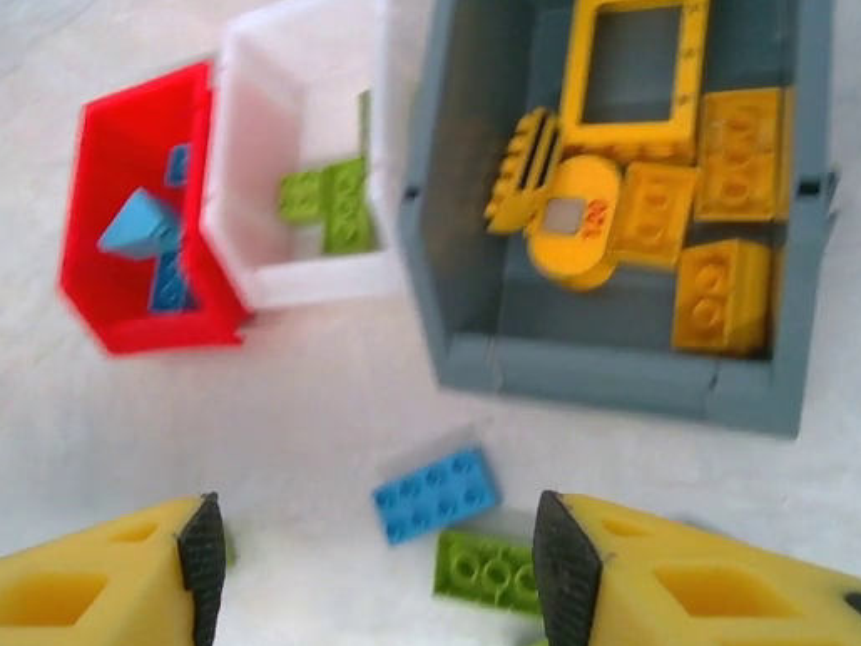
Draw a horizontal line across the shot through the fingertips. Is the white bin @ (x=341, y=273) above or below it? above
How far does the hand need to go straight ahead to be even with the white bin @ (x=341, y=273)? 0.272 m
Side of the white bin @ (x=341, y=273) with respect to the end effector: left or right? left
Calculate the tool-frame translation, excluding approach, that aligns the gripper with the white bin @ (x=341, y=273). left: 0.017 m and down: 0.090 m
